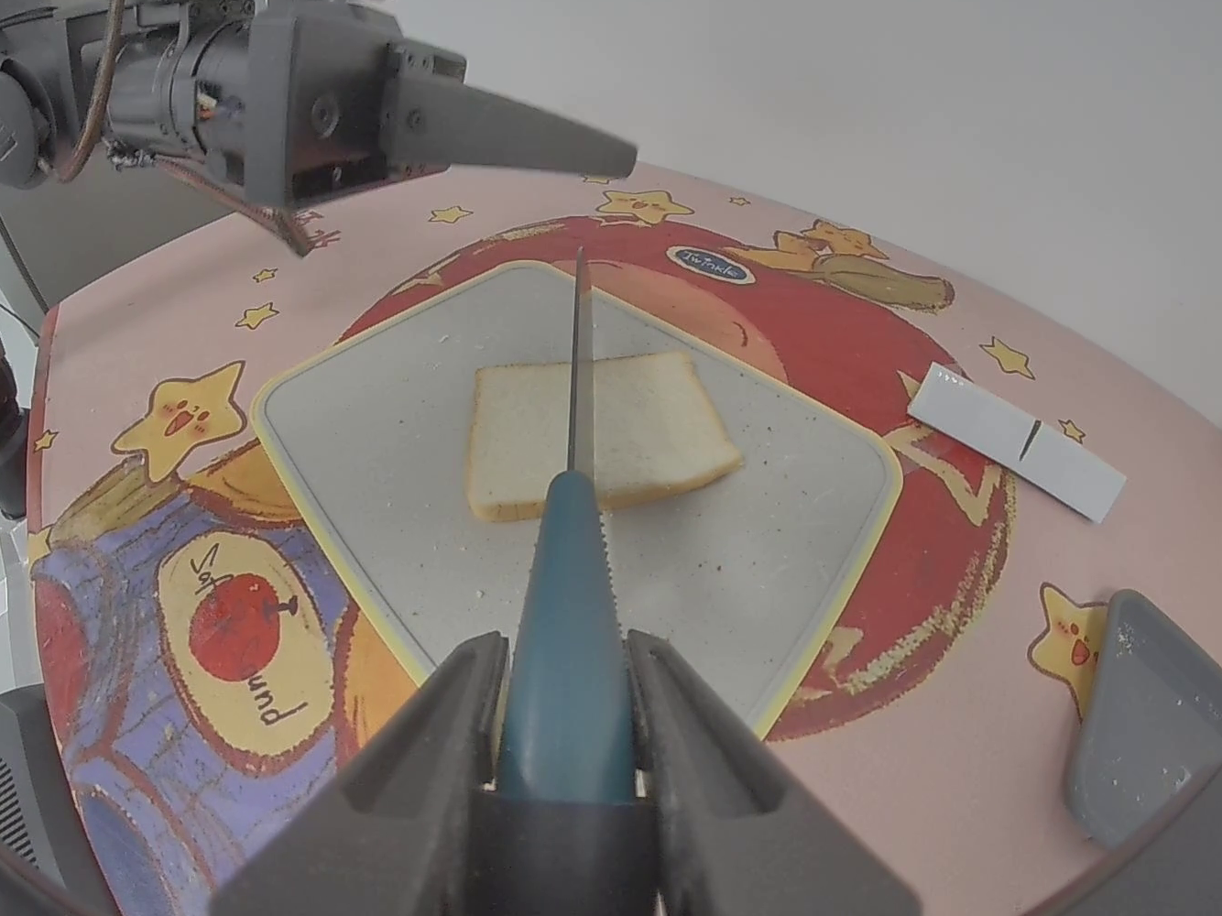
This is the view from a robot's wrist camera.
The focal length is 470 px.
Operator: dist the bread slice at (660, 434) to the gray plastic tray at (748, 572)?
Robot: Approximately 63 millimeters
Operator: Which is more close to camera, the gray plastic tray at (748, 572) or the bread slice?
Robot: The gray plastic tray
